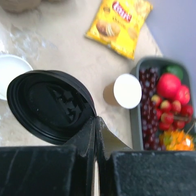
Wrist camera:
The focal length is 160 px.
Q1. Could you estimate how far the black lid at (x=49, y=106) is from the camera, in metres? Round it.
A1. 0.16

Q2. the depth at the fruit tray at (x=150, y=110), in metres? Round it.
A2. 0.53

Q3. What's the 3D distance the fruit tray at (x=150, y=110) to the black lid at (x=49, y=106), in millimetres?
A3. 428

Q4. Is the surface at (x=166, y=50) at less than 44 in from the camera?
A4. Yep.

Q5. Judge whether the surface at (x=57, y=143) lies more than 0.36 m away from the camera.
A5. Nope.

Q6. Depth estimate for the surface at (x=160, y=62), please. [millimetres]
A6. 548

